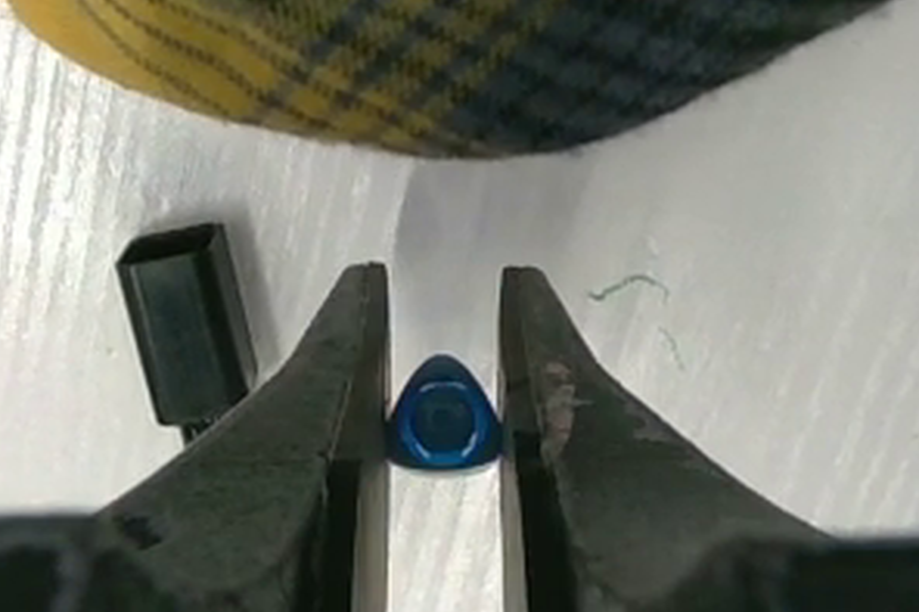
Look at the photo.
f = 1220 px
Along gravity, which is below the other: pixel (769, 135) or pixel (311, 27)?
It's pixel (769, 135).

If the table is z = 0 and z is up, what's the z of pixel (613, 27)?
It's 9.8 cm up.

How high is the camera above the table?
The camera is at 15.8 cm.

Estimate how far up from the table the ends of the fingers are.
The tips are 1.7 cm up.

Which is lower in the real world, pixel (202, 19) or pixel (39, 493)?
It's pixel (39, 493).

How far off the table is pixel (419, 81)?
Its height is 9.3 cm.

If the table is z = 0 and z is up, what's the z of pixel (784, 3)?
Its height is 9.9 cm.

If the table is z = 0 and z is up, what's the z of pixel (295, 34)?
Its height is 9.2 cm.

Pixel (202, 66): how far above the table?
Its height is 8.7 cm.

